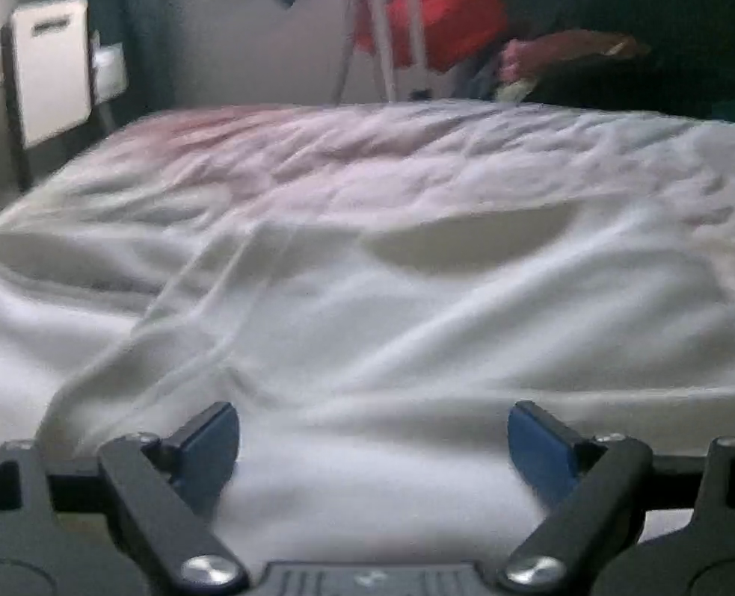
the spot at column 401, row 84 depth (from camera)	49 in.
estimated depth of the spot at column 404, row 73	49 in.
the spot at column 10, row 143/the spot at column 731, row 221 farther from lens	The spot at column 10, row 143.
the spot at column 87, row 28 distance to camera	51 in.
Euclidean the spot at column 731, row 221–the spot at column 87, row 28	62 in.
